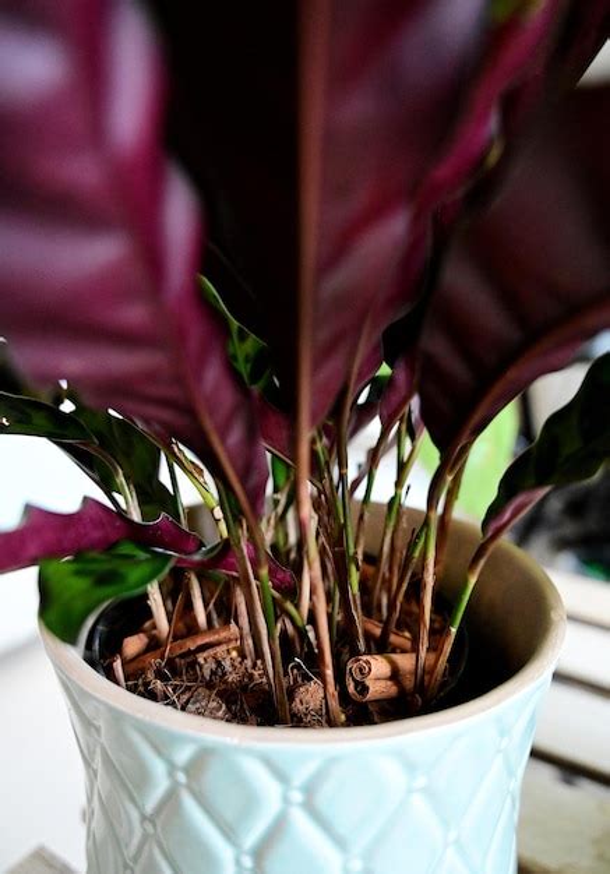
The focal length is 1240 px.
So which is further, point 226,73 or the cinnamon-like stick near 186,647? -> the cinnamon-like stick near 186,647
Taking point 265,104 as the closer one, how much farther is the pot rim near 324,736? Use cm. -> 8.6 cm
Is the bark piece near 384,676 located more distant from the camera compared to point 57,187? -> yes
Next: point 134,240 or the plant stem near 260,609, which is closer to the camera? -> point 134,240
